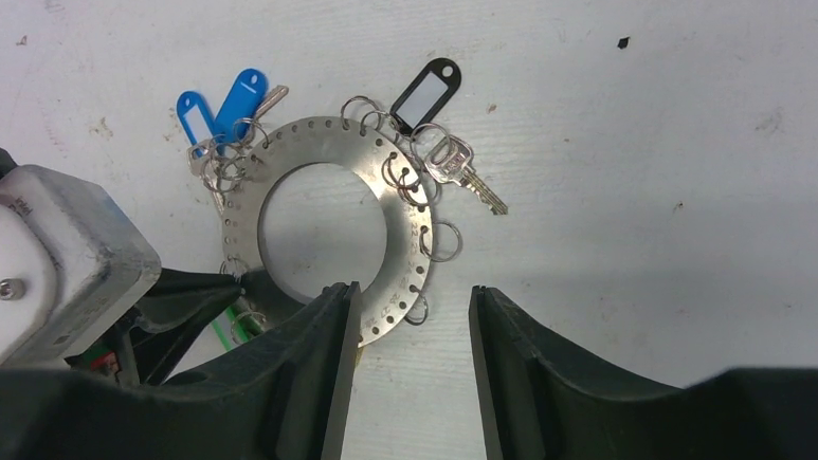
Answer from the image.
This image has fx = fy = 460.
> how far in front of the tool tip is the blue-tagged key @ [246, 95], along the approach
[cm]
About 16.4 cm
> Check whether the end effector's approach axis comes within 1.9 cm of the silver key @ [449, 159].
No
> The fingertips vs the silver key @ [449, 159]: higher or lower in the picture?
Lower
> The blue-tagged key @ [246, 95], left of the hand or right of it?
Left
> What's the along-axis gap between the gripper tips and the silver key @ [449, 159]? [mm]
About 113 mm
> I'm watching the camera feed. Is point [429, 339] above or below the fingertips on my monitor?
Below
